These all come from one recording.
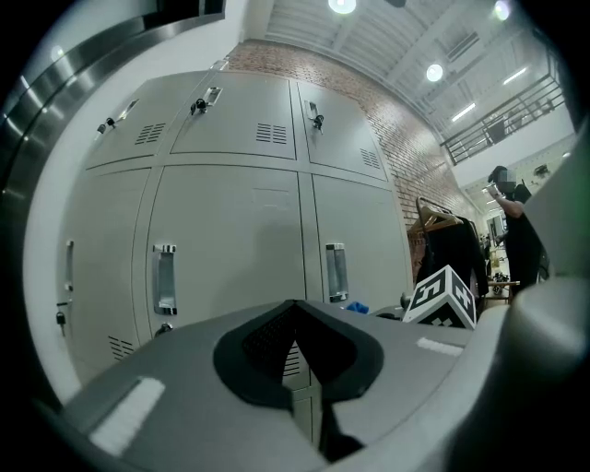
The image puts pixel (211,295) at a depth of 179 millimeters.
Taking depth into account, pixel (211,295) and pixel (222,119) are 372 millimeters apart.
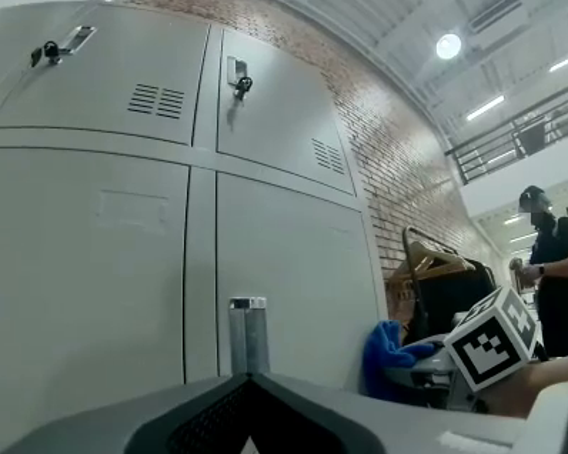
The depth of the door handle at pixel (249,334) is 192 millimeters.
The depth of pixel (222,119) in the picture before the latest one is 250 millimeters.
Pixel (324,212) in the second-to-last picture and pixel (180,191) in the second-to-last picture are 268 millimeters apart.
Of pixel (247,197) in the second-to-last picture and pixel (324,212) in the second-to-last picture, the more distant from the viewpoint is pixel (324,212) in the second-to-last picture.
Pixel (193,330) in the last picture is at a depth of 165 millimeters.
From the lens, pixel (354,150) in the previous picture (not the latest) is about 348 millimeters away.
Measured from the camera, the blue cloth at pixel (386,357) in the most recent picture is 234 millimeters away.
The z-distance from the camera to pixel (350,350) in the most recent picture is 259 millimeters.
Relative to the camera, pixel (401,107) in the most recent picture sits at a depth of 3726 millimeters.
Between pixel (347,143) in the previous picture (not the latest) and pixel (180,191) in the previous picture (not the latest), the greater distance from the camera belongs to pixel (347,143) in the previous picture (not the latest).
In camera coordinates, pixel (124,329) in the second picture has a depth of 133 millimeters.
